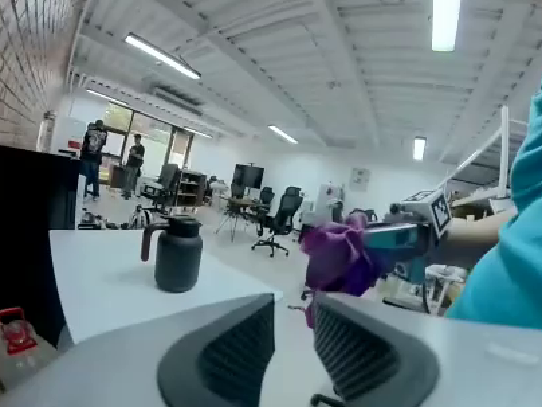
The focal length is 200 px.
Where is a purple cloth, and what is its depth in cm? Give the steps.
Position in the image: (341, 265)
Edges: (307, 267), (365, 251)
Apparent size = √((365 − 307)² + (267 − 251)²) = 60 px
True size ≈ 9.0 cm
Depth = focal length × true size ÷ apparent size = 200 × 9.0 ÷ 60 = 30.0 cm
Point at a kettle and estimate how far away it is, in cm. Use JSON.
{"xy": [180, 243], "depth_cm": 52.3}
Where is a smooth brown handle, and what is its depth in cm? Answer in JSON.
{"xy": [150, 230], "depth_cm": 47.7}
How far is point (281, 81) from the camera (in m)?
3.105
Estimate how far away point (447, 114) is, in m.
2.580
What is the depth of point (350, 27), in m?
1.666
